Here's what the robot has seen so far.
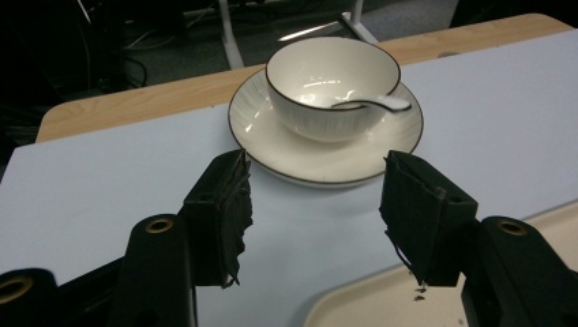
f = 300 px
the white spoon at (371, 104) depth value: 21.5 cm
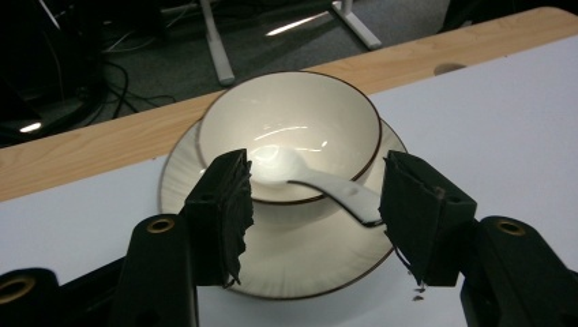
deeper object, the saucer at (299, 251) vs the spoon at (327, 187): The saucer
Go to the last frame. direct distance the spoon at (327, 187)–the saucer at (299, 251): 7.4 cm
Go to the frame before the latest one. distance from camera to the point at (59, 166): 28.1 cm
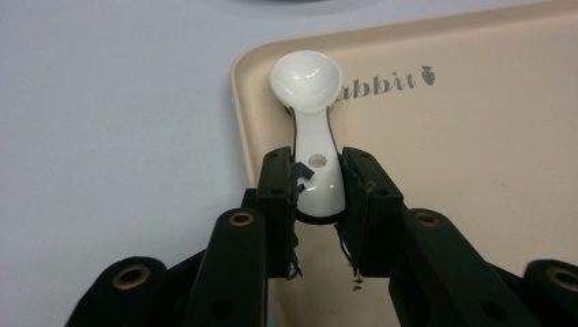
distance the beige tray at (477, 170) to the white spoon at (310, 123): 8.9 cm
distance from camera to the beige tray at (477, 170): 14.9 cm
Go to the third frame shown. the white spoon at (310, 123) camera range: 14.3 cm
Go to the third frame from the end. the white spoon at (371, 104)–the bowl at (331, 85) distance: 9.3 cm
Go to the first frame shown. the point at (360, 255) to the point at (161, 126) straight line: 23.8 cm
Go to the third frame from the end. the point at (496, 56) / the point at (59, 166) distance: 52.7 cm
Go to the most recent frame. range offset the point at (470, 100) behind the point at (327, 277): 5.7 cm
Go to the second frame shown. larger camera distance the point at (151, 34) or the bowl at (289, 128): The point at (151, 34)
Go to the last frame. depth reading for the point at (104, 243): 13.3 cm
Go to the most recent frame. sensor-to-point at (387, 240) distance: 8.0 cm
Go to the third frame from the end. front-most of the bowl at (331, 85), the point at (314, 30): The bowl at (331, 85)
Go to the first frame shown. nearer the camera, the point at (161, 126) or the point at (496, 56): The point at (161, 126)
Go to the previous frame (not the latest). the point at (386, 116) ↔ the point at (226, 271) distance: 24.5 cm
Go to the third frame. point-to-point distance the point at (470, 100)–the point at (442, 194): 7.5 cm
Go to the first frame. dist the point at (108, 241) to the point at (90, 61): 131.1 cm
